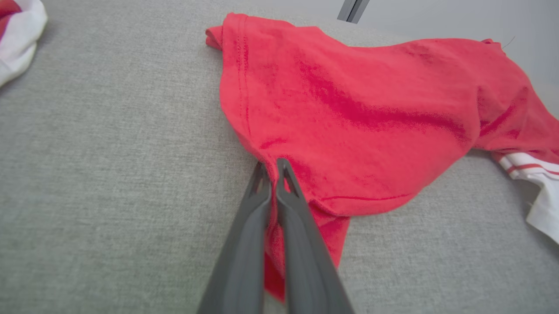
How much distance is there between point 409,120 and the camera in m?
0.145

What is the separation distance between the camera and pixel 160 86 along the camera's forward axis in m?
0.152

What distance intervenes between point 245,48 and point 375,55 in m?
0.116

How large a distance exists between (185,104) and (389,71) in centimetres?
16.2

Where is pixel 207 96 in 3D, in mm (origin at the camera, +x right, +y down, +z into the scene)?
(-52, -40, 155)

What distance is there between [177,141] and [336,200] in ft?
0.330

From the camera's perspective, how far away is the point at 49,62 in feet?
0.482

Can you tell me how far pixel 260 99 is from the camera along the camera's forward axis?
148 millimetres

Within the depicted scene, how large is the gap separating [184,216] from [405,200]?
0.410 feet

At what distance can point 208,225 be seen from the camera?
4.35 inches

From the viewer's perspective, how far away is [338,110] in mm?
150

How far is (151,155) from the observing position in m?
0.123

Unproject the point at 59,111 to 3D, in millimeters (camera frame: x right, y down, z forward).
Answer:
(-136, -25, 127)

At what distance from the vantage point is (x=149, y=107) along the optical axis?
141mm

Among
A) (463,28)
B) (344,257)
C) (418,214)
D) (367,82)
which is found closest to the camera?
(344,257)

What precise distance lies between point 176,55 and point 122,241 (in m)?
0.144

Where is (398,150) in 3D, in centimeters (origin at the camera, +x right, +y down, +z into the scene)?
(7.7, -0.1, 13.7)

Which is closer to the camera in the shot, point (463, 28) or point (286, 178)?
point (286, 178)

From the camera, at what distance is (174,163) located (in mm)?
124

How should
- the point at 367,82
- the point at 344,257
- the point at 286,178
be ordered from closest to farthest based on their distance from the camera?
the point at 286,178, the point at 344,257, the point at 367,82

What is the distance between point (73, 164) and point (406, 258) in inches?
7.69

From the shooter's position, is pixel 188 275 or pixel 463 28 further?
pixel 463 28

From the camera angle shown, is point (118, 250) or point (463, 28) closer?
point (118, 250)
